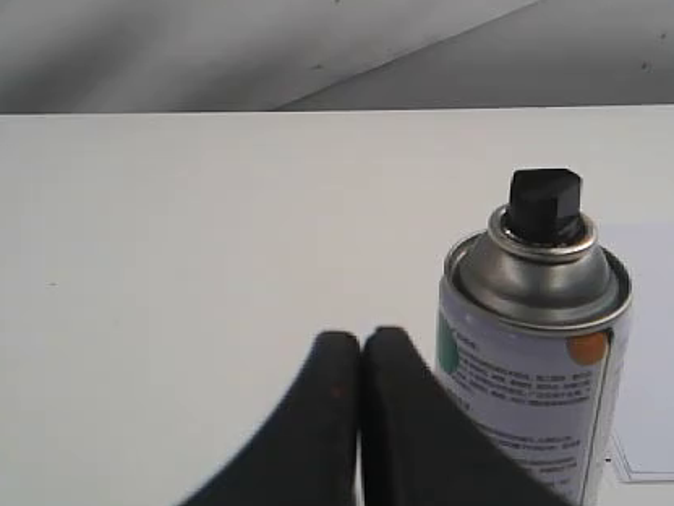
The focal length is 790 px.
What's the depth of pixel 559,91 in this frame? -> 784 mm
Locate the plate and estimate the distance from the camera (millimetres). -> not in view
Checking: how far is the spray can at 538,341 from pixel 553,221? -> 35 mm
